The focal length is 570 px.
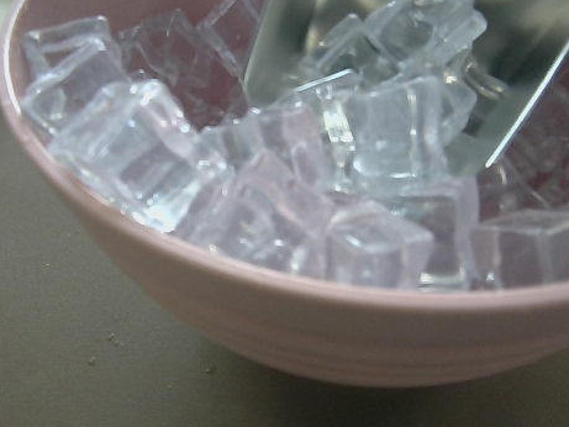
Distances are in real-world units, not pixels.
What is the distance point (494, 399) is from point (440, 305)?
0.118 m

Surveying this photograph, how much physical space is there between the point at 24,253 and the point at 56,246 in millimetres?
14

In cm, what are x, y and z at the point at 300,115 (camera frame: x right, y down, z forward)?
(0.4, -2.6, 15.1)

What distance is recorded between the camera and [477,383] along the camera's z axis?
0.632 feet

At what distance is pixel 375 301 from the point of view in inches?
3.55

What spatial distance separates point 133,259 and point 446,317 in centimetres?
5.8

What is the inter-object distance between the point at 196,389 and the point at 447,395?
8.4cm

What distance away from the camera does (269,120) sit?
147 mm

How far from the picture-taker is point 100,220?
10.4 centimetres

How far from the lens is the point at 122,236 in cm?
10.2

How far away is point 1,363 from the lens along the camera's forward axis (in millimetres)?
211

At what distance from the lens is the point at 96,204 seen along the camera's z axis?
0.104 meters

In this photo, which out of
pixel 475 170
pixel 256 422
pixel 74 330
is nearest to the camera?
pixel 475 170

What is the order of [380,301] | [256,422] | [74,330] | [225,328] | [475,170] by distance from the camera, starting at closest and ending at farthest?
[380,301] < [225,328] < [475,170] < [256,422] < [74,330]

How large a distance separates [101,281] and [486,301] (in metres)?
0.171

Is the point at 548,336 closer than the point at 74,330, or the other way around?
the point at 548,336

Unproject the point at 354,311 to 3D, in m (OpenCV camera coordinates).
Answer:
(0.011, 0.016, 0.092)

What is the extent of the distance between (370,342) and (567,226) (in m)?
0.061

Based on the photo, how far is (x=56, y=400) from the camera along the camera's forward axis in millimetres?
201

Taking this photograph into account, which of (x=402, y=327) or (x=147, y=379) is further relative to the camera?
(x=147, y=379)

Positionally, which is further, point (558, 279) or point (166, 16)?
point (166, 16)

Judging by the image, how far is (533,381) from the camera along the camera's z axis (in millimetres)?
191

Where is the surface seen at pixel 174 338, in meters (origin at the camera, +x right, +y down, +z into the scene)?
(-0.040, 0.046, 0.210)
